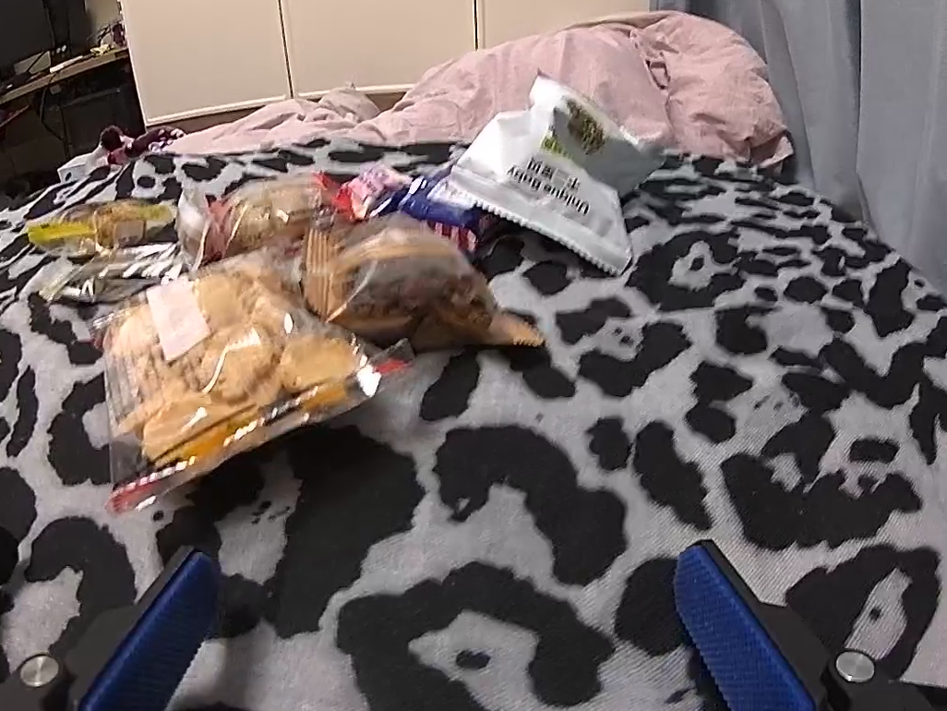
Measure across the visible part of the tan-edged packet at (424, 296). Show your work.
Actual size ≈ 4.3 cm
Opposite edges: (424, 224), (424, 350)
Size in pixels = 350 − 224 = 126 px
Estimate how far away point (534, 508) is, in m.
0.143
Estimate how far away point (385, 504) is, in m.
0.145
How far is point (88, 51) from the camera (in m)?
1.321
